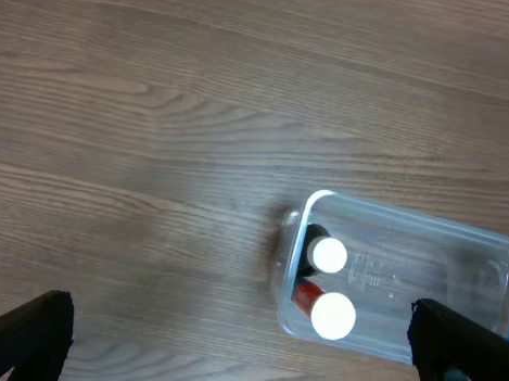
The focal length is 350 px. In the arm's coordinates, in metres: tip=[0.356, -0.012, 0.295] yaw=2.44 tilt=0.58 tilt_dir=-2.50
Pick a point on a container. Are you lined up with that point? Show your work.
Container: at (420, 256)
Where the gripper would land: (199, 244)
Gap right in the image ≈ 0.266 m
Gap up in the image ≈ -0.013 m
Image right, in the arm's axes = (cos(yaw), sin(yaw)) = (cos(2.44), sin(2.44)) = (-0.764, 0.645)
Image up, in the arm's axes = (-sin(yaw), cos(yaw)) = (-0.645, -0.764)
Move = gap right * image right + gap up * image up = 0.266 * (-0.764, 0.645) + (-0.013) * (-0.645, -0.764) = (-0.195, 0.182) m
New position = tip + move = (0.356, -0.012) + (-0.195, 0.182) = (0.161, 0.170) m
Length of the move = sqrt((-0.195)^2 + 0.182^2) = 0.267 m
Lined up (within 0.02 m)? 0.267 >= 0.02, so no
